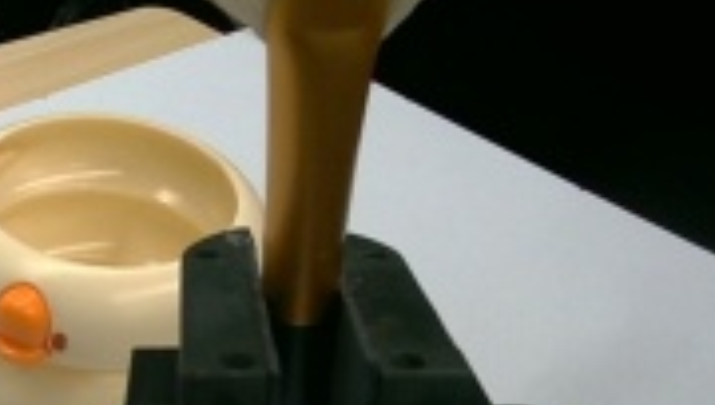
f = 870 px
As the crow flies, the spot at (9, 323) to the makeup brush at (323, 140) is 15 cm.
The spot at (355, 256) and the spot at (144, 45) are 53 cm apart.
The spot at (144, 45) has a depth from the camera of 60 cm.
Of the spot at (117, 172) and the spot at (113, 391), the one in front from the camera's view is the spot at (113, 391).
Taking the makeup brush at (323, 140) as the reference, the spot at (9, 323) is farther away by 12 cm.
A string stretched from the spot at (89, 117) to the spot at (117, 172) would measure 2 cm.
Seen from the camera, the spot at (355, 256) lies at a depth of 11 cm.
